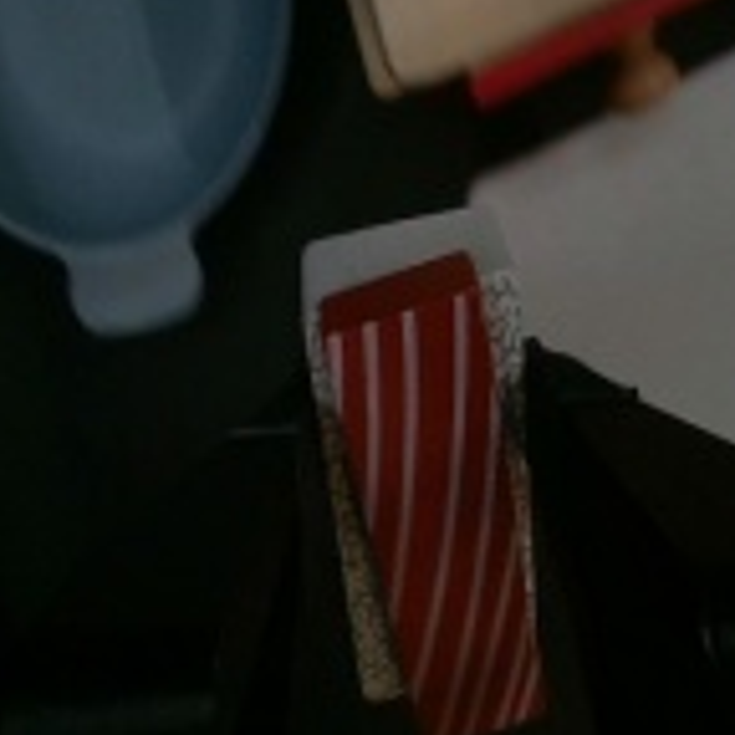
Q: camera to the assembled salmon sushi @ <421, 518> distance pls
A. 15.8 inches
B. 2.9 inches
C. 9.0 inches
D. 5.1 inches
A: D.
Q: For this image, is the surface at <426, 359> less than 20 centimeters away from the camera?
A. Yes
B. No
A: A.
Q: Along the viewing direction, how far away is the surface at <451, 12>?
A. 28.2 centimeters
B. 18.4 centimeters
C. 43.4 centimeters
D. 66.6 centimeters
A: B.
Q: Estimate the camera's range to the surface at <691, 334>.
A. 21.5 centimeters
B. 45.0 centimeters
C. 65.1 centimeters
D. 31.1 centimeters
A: D.
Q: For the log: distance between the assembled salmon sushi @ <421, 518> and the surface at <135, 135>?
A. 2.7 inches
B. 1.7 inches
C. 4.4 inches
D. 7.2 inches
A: D.
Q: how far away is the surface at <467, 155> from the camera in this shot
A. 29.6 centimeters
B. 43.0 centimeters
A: A.
